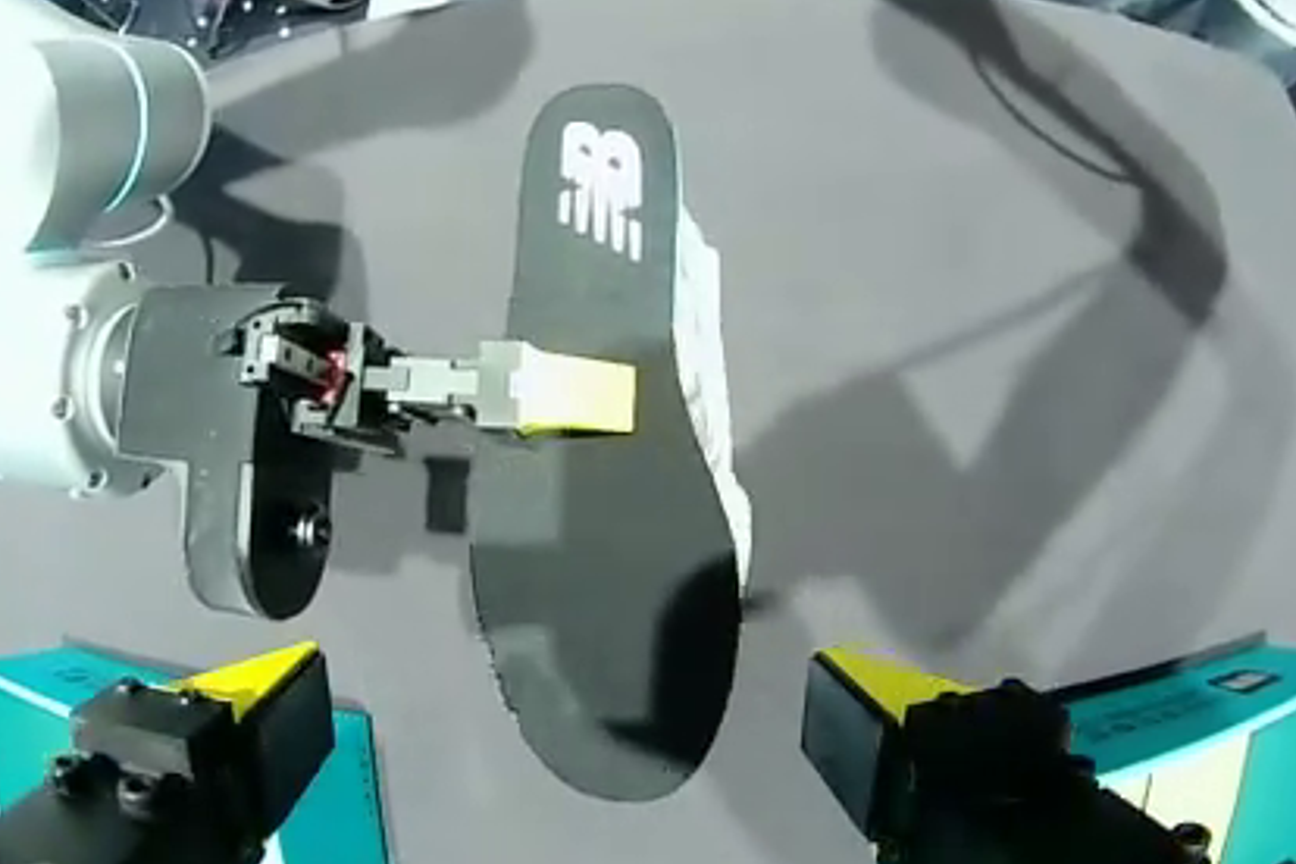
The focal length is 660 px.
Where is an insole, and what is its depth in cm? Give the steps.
Pixel: (602, 540)
Edges: (477, 463), (694, 432)
Span in the image = sqrt((694 - 477)**2 + (463 - 432)**2) = 219 px
Physical span ~ 7.2 cm
Distance = focal length * physical span / span in the image = 660 * 7.2 / 219 = 21.7 cm
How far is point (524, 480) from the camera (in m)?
0.215
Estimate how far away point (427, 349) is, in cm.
47.0
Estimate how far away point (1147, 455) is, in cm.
38.4
